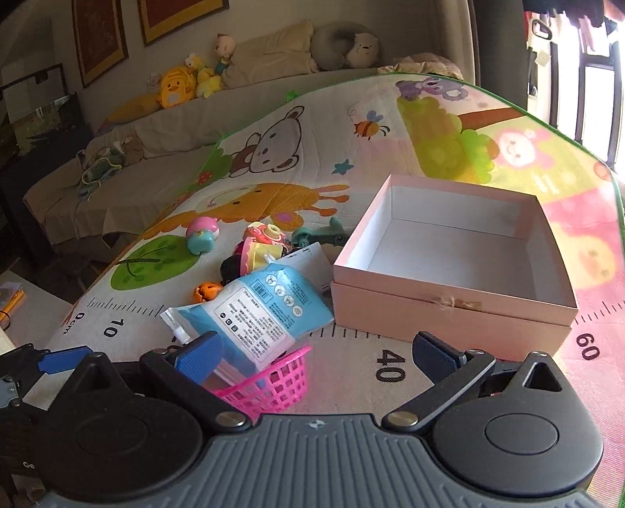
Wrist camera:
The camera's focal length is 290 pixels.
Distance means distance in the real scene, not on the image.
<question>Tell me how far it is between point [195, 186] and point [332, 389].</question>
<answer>They're about 768 millimetres apart.</answer>
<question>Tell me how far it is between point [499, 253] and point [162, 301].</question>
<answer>They're about 405 millimetres apart.</answer>
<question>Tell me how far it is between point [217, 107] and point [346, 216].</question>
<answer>They're about 1209 millimetres apart.</answer>
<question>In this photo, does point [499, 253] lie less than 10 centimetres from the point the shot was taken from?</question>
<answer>No</answer>
